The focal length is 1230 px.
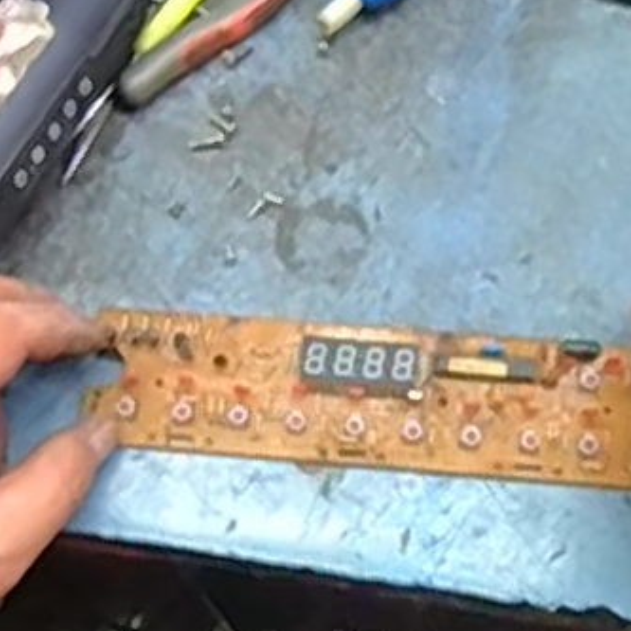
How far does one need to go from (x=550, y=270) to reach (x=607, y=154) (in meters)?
0.06

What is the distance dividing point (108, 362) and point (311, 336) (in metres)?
0.08

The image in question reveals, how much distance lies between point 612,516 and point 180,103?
0.23m

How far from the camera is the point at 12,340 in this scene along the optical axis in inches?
15.19

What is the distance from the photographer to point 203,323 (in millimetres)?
445

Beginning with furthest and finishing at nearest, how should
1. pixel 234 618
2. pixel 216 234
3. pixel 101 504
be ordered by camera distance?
pixel 234 618 → pixel 216 234 → pixel 101 504

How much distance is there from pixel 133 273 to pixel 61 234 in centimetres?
3.4

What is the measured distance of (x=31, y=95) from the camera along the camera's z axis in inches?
17.64

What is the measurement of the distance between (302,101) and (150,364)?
0.14 meters

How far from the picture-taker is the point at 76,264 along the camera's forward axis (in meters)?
0.47

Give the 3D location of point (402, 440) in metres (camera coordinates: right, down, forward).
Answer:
(0.030, 0.043, 0.432)

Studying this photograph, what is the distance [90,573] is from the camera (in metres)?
1.15

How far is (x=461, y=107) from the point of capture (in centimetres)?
50.3

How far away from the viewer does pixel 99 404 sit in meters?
0.44

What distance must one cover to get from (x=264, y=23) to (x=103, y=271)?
0.14m

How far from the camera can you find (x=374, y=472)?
43.1cm

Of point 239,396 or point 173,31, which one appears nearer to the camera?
point 239,396

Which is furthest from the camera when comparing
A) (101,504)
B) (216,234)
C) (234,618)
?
(234,618)

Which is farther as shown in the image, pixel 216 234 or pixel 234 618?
pixel 234 618

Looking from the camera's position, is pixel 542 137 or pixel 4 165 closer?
pixel 4 165

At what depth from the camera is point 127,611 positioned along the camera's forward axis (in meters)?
1.17

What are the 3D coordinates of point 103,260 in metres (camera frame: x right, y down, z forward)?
(-0.082, -0.021, 0.470)

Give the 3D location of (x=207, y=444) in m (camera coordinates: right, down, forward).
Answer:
(-0.038, 0.045, 0.434)
